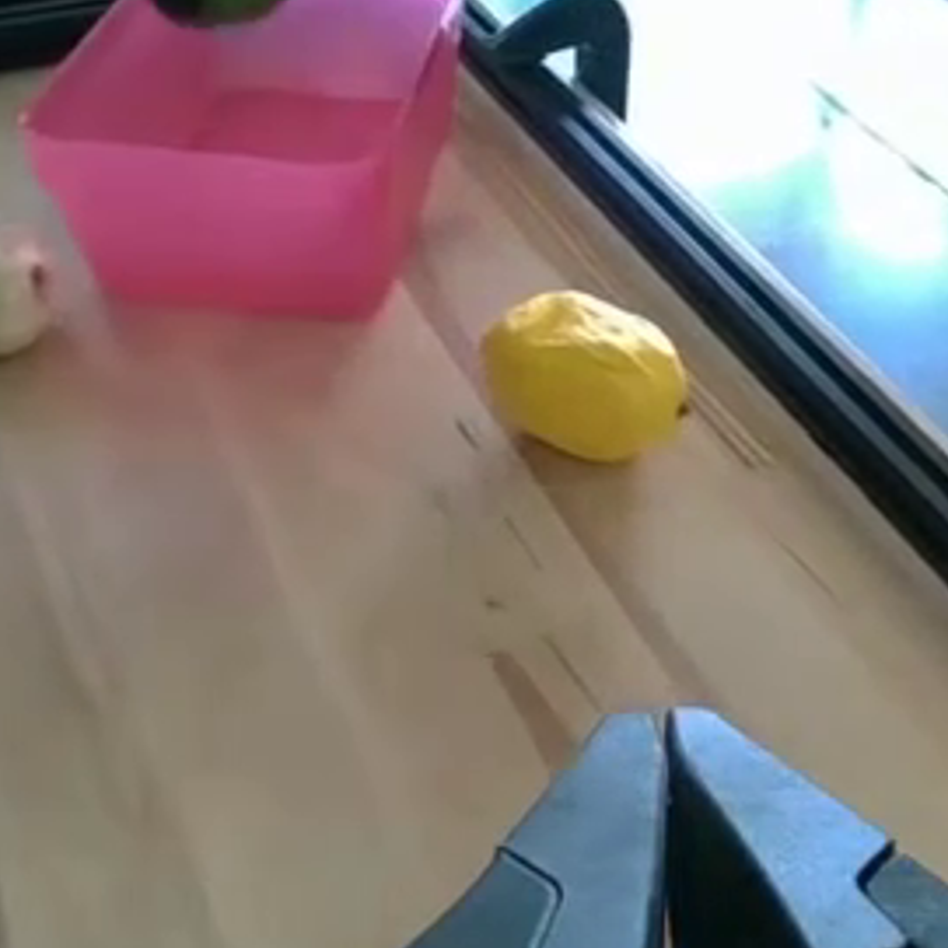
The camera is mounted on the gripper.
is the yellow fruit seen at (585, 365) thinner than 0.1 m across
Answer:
yes
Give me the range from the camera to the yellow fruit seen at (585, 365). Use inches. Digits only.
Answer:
13.7
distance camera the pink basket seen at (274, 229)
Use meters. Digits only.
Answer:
0.388
